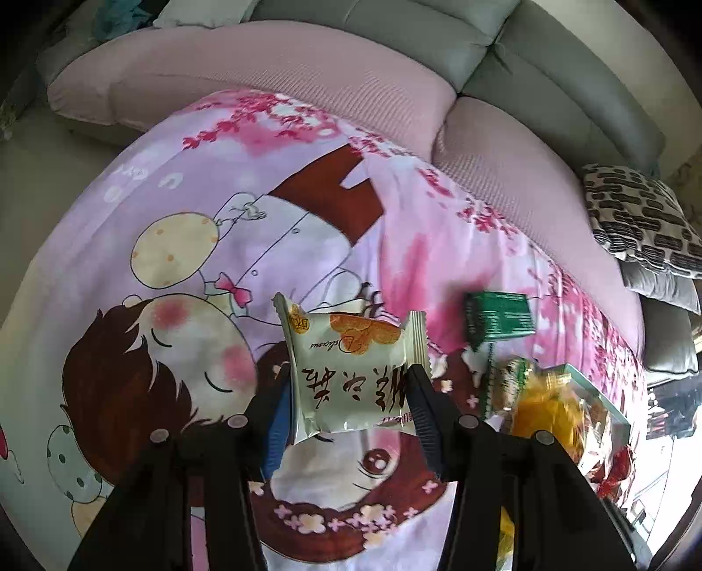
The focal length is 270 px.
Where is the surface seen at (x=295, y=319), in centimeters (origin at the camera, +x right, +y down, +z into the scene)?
(-2.2, 0.7, 11.0)

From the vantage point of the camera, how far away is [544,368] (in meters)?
0.226

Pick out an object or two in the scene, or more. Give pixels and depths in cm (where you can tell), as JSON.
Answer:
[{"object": "pink cartoon-printed sheet", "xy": [184, 246], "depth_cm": 15.7}, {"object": "black-and-white patterned pillow", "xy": [636, 215]}, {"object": "white snack pack", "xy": [351, 374], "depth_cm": 11.1}]

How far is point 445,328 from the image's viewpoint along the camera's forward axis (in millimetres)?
205

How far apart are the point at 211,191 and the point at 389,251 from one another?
150 millimetres

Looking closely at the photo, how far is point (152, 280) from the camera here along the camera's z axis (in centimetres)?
14.3

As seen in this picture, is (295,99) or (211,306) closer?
(211,306)

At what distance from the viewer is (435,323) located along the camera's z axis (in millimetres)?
203

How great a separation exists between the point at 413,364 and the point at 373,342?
0.80 inches

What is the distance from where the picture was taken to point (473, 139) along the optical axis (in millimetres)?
381

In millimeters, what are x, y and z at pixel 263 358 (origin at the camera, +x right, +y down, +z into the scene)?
(-53, 34, 157)

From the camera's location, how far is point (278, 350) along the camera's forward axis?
16.2 centimetres

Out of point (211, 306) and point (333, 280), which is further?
point (333, 280)

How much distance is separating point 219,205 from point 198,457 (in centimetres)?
17.3

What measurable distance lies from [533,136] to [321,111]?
2.116 ft

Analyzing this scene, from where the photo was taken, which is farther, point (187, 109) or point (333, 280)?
point (187, 109)

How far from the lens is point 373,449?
0.159m

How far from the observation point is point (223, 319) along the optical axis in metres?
0.153
